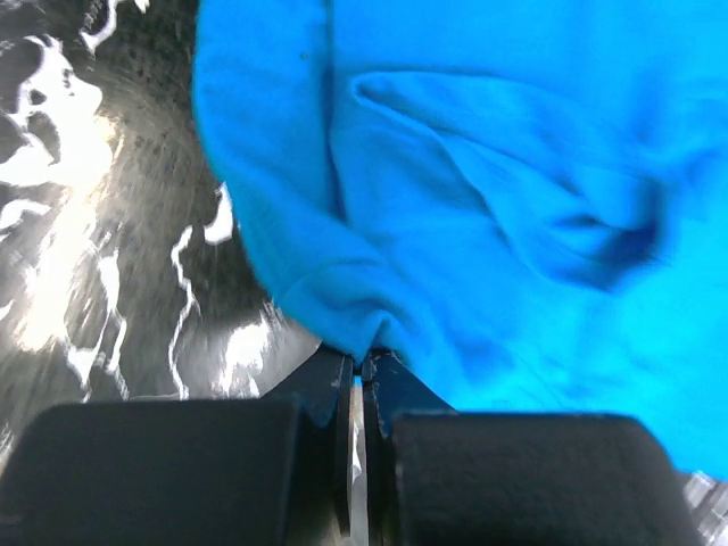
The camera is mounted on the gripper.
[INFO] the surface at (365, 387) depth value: 3.6 inches
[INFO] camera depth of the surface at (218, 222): 5.9 inches
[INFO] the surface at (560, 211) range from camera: 7.1 inches
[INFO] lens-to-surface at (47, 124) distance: 5.0 inches
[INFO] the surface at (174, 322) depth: 6.1 inches
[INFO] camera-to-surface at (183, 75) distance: 5.2 inches
